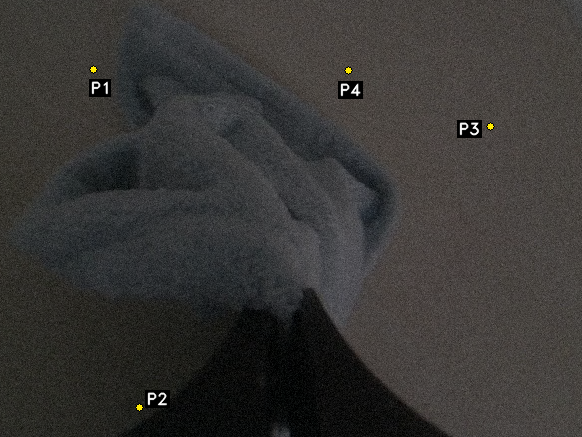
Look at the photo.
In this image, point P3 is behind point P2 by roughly 4.4 inches.
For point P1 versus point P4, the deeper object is point P4.
